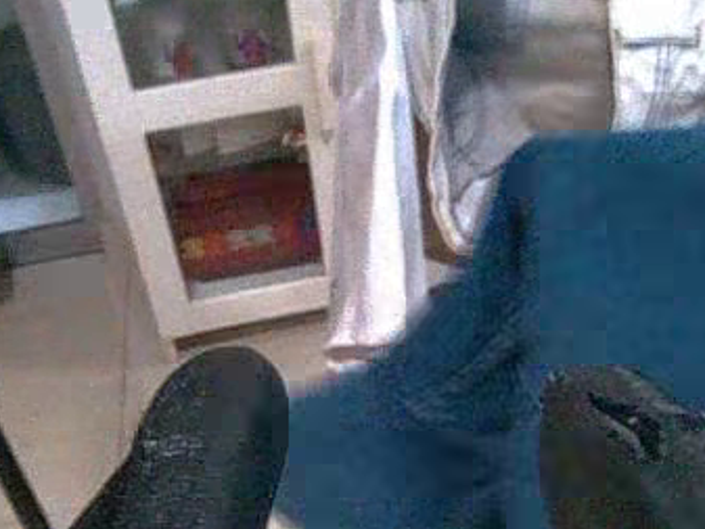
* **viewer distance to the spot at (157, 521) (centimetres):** 6.5
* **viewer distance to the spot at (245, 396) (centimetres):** 8.4
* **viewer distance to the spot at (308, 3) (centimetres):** 107.9
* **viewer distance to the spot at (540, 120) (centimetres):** 59.0
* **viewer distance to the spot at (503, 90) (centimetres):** 59.7
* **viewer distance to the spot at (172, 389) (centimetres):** 8.7
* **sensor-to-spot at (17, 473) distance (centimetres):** 69.0
